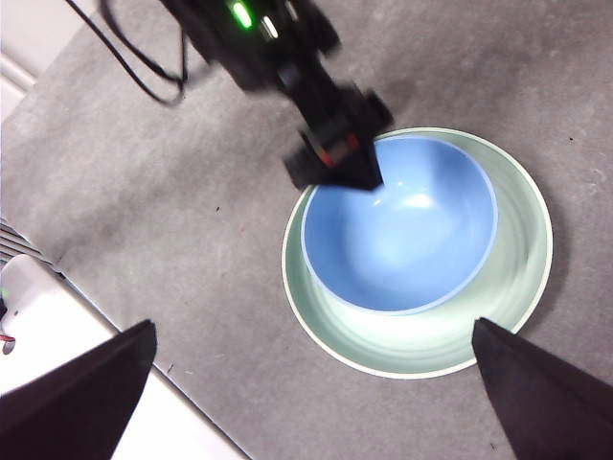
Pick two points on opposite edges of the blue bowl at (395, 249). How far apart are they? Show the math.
Physical size ≈ 13.1 cm
Edges: (326, 286), (481, 167)
Size in the image = √((481 - 326)² + (286 - 167)²) = 195 px
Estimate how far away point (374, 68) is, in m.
0.434
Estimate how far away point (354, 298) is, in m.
0.300
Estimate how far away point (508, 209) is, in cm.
32.7
